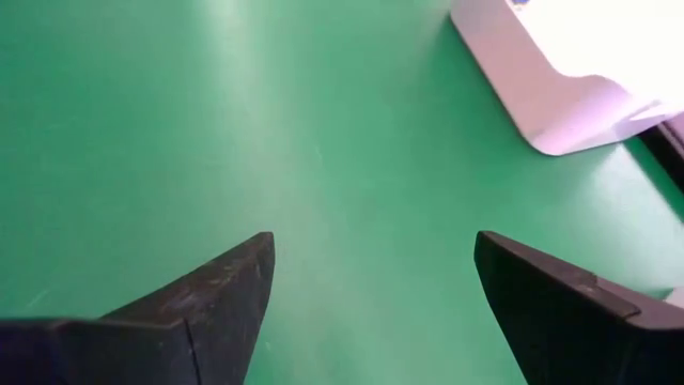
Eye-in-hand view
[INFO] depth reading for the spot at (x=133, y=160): 20.8 centimetres.
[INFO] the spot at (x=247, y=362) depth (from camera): 8.8 centimetres.
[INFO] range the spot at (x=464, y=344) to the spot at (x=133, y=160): 22.5 centimetres.
